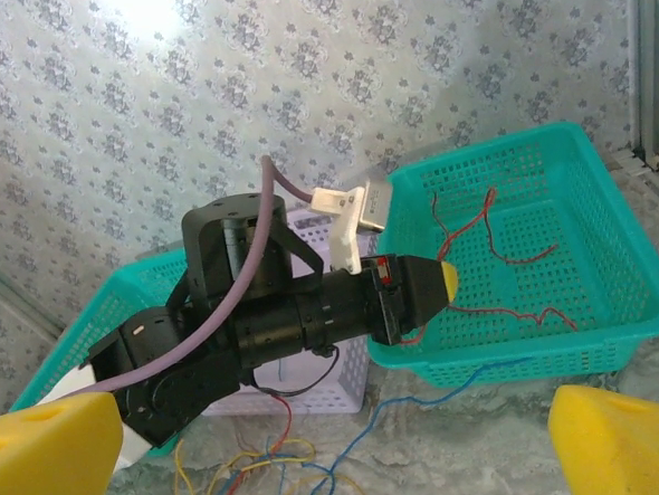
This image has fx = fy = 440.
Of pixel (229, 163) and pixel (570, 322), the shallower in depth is pixel (570, 322).
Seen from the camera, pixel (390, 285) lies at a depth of 13 in.
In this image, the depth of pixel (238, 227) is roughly 11 in.
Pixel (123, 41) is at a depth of 24 in.
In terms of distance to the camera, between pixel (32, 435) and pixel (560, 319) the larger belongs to pixel (560, 319).
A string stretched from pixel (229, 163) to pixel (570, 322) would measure 21 in.
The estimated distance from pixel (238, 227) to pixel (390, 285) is 5 in.
